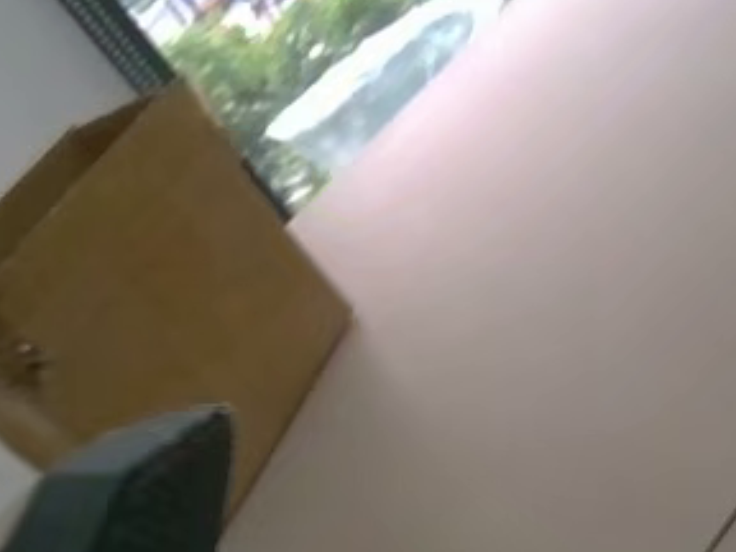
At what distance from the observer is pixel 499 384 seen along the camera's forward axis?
37.0 cm

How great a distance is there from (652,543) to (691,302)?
101mm

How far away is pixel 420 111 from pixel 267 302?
0.775 ft

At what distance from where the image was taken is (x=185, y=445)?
8.7 centimetres

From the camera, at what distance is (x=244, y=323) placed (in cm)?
44.2

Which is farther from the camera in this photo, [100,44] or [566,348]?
[100,44]

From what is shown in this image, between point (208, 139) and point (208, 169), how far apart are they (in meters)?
0.01

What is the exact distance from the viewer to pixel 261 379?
445mm

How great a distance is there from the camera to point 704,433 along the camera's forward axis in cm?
28.9

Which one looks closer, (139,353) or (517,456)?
(517,456)

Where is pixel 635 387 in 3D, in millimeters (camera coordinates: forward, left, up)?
(323, -87, -36)

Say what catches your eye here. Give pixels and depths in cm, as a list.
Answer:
- box (116,310): 39.9 cm

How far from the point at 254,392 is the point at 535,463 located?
0.518ft

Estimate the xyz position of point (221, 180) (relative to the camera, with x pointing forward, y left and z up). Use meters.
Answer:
(0.444, 0.062, 0.040)

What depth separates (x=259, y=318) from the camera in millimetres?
448

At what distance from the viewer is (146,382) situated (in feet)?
1.33

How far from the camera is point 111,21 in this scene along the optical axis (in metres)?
0.77
